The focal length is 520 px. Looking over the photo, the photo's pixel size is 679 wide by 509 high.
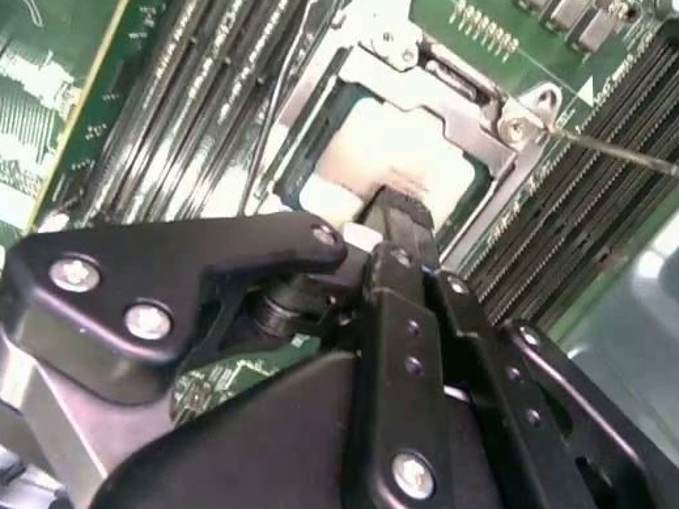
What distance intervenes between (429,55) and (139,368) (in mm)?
117

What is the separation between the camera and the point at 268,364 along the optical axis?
7.65 inches

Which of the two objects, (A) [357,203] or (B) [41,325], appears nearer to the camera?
(B) [41,325]

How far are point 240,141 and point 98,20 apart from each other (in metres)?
0.05

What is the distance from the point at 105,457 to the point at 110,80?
0.10 meters

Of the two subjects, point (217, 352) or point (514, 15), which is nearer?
point (217, 352)

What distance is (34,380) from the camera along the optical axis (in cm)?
7.2

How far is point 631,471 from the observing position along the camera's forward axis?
9.4cm

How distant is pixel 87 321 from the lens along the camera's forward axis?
0.221 feet

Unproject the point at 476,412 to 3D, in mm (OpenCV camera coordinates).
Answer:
(25, 29, 93)

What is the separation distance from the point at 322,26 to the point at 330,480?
12.1cm

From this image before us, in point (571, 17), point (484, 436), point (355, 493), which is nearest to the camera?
point (355, 493)

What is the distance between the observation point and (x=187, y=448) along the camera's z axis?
0.207ft

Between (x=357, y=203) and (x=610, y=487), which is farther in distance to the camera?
(x=357, y=203)

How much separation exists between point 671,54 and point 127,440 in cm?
17.0

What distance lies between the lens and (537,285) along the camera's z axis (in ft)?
0.59

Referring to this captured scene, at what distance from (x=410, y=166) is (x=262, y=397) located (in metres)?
0.10

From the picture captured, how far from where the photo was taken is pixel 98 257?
78 mm

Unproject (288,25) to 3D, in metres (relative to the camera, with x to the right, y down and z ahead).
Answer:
(-0.014, -0.064, 0.144)

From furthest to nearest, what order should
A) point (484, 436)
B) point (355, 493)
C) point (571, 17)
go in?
point (571, 17)
point (484, 436)
point (355, 493)

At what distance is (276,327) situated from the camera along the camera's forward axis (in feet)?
0.37

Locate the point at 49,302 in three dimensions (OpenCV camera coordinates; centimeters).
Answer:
(-3.7, 0.6, 6.7)

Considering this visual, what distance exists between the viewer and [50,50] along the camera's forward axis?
147mm
